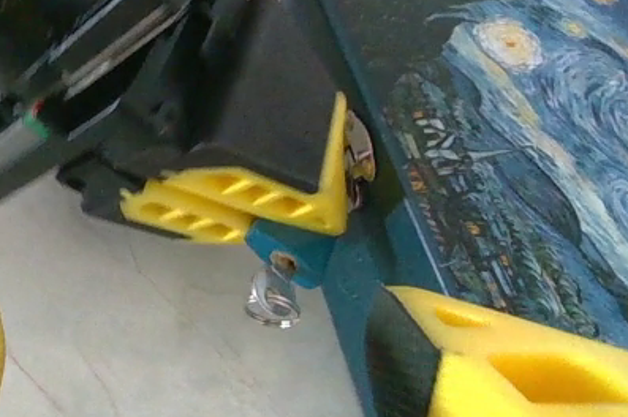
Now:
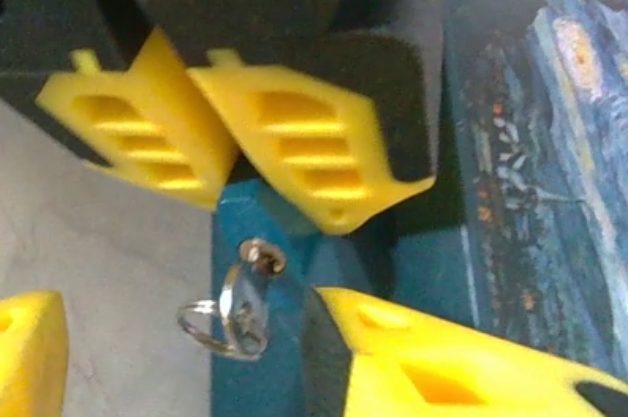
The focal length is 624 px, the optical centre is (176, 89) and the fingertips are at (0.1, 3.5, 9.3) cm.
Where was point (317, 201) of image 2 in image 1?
[298, 218]
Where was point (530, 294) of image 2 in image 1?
[475, 224]
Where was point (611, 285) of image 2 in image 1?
[573, 197]
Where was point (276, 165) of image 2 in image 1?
[253, 208]
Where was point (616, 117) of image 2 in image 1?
[564, 71]
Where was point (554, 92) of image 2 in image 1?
[481, 80]
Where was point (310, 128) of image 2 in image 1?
[238, 186]
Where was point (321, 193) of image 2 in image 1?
[295, 213]
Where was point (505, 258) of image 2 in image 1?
[444, 207]
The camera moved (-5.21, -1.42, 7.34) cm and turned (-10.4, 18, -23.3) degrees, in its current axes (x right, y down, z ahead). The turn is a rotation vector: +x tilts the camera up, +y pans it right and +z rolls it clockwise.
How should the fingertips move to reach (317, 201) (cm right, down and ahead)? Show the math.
In image 1: (298, 218)
Lens distortion: small
Corrected for the turn = (298, 218) rotated by (10.4, -18, 23.3) degrees = (67, 102)
Disparity in x = 67 - 317 = -250 px
Pixels from centre = 67 - 176 = -109 px
Depth = (focal length · move right - pixels from centre · move ahead) / disparity = (624 · (-5.21) - (-109) · 7.34) / (-250) = (-3251.04 - (-800.06)) / (-250) = -2450.98 / (-250) = 9.8 cm
Right of the camera = (x - centre x) · depth / focal length = (317 - 176) · 9.8 / 624 = 2.2 cm
Down from the camera = (y - centre y) · depth / focal length = (201 - 89) · 9.8 / 624 = 1.8 cm
From the fingertips = (right, down, depth) - fingertips = (2.2, 1.8, 9.8) - (0.1, 3.5, 9.3) = (2.1, -1.7, 0.5) cm
Would closing now pinch that exact spot? maybe
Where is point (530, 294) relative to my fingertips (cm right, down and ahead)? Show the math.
In image 1: (475, 224)
Lens distortion: small
Corrected for the turn = (475, 224) rotated by (10.4, -18, 23.3) degrees = (212, 163)
Disparity in x = 212 - 530 = -318 px
Pixels from centre = 212 - 176 = 36 px
Depth = (focal length · move right - pixels from centre · move ahead) / disparity = (624 · (-5.21) - 36 · 7.34) / (-318) = (-3251.04 - 264.24) / (-318) = -3515.28 / (-318) = 11.1 cm
Right of the camera = (x - centre x) · depth / focal length = (530 - 176) · 11.1 / 624 = 6.3 cm
Down from the camera = (y - centre y) · depth / focal length = (294 - 89) · 11.1 / 624 = 3.6 cm
From the fingertips = (right, down, depth) - fingertips = (6.3, 3.6, 11.1) - (0.1, 3.5, 9.3) = (6.2, 0.1, 1.8) cm
Would closing now pinch that exact spot? no
